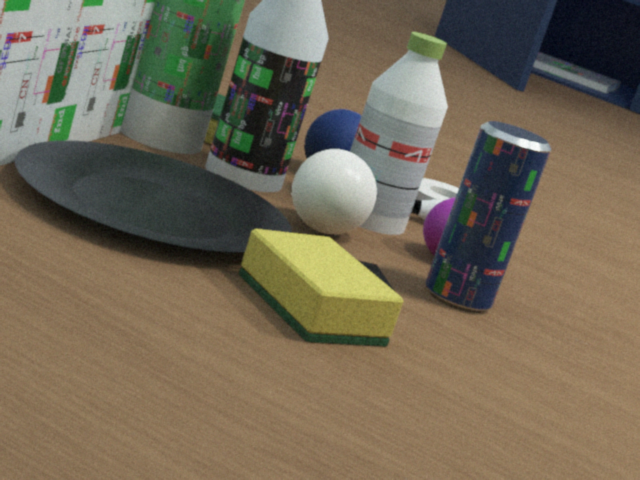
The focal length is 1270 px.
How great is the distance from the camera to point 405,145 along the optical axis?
40.47 inches

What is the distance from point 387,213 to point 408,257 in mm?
53

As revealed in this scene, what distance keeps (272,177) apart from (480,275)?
22.7cm

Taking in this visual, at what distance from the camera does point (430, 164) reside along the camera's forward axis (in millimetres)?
1355

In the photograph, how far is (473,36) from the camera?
2.25m

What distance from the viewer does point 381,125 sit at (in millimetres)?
1028

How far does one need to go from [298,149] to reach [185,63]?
206mm

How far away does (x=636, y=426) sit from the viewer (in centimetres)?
81.5

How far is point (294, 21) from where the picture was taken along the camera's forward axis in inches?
40.00

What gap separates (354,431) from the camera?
68.0cm

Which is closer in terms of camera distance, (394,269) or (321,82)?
(394,269)

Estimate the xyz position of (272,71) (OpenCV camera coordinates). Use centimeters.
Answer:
(-3.8, -13.6, 102.3)

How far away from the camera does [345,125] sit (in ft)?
3.69

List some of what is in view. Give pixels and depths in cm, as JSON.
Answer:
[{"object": "bottle", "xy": [401, 131], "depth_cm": 102.4}, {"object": "plate", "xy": [148, 194], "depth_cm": 94.4}]

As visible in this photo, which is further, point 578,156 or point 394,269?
point 578,156

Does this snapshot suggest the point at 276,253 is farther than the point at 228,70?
No

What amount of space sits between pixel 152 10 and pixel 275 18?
0.376 ft

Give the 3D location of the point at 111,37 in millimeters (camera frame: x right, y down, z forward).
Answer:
(-166, -161, 1006)
